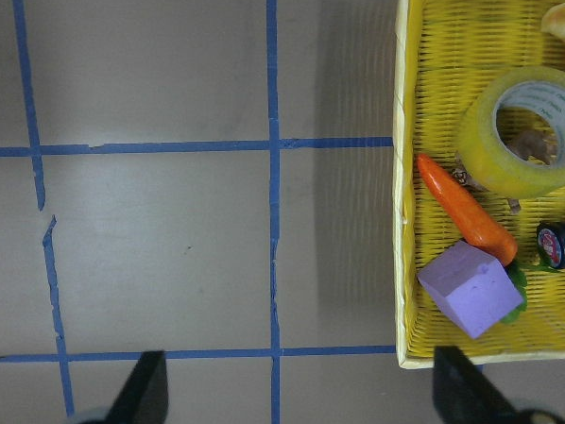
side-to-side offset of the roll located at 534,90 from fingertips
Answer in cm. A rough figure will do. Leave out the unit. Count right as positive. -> 23
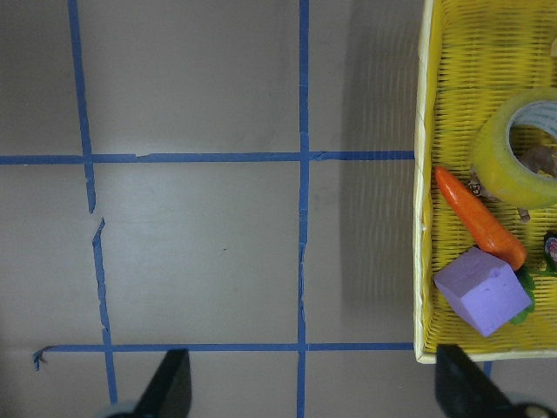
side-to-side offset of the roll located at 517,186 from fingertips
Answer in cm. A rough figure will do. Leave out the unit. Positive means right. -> 21
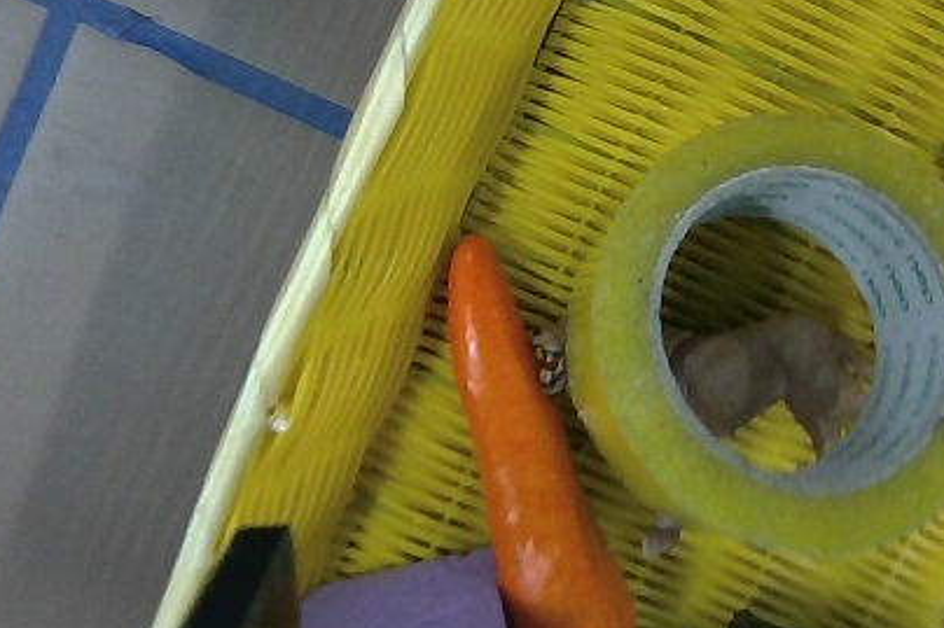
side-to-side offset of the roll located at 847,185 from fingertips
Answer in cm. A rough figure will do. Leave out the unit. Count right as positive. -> 7
